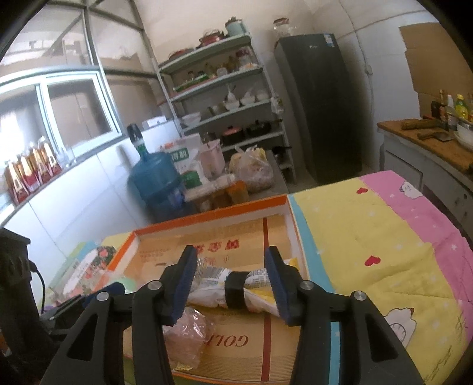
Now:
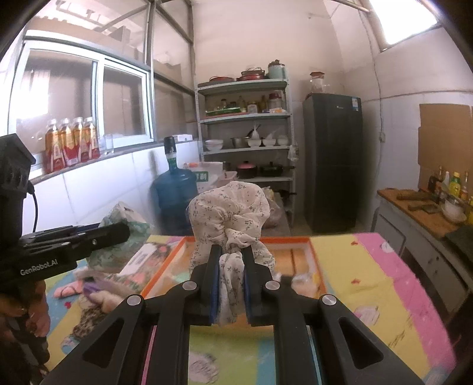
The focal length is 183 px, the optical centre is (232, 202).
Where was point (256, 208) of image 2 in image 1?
moved
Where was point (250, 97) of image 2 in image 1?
[216, 61]
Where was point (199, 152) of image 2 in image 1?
[179, 131]
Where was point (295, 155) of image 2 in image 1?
[279, 106]
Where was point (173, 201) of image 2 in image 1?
[154, 189]
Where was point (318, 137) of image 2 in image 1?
[299, 82]
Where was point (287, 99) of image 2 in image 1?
[255, 52]
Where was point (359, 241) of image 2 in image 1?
[369, 186]
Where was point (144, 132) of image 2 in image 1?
[110, 130]
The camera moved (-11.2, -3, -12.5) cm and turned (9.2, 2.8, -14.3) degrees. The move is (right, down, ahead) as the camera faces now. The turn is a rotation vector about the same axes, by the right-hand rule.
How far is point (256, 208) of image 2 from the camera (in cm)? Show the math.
Match in image 1: it moved, so can't triangulate
Estimated depth ≈ 13.0 cm
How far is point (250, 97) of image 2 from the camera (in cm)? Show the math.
Match in image 1: (216, 61)
Lens distortion: too large to triangulate
Estimated depth ≈ 193.6 cm
